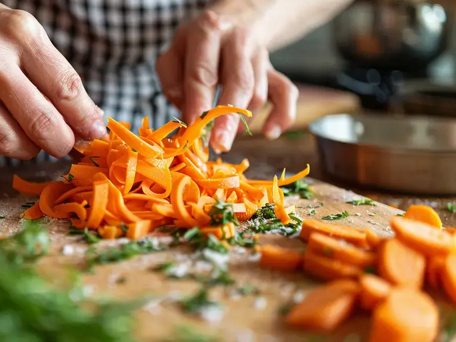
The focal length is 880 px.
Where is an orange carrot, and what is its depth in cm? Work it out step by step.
Position in the image: (324, 307)
Opposite edges: (289, 325), (358, 287)
Size in the image = sqrt((358 - 289)^2 + (325 - 287)^2) = 79 px
True size ≈ 4.3 cm
Distance = focal length * true size / size in the image = 880 * 4.3 / 79 = 47.9 cm
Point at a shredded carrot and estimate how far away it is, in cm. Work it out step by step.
Position in the image: (154, 181)
Opposite edges: (13, 186), (308, 171)
Size in the image = sqrt((308 - 13)^2 + (186 - 171)^2) = 295 px
True size ≈ 20.6 cm
Distance = focal length * true size / size in the image = 880 * 20.6 / 295 = 61.5 cm
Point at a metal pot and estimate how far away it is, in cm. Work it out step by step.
Position in the image: (393, 33)
Opposite edges: (334, 36), (450, 31)
Size in the image = sqrt((450 - 334)^2 + (36 - 31)^2) = 116 px
True size ≈ 15.4 cm
Distance = focal length * true size / size in the image = 880 * 15.4 / 116 = 116.8 cm
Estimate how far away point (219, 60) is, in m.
0.728
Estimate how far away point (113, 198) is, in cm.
59.0
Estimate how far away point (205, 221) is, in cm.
58.8
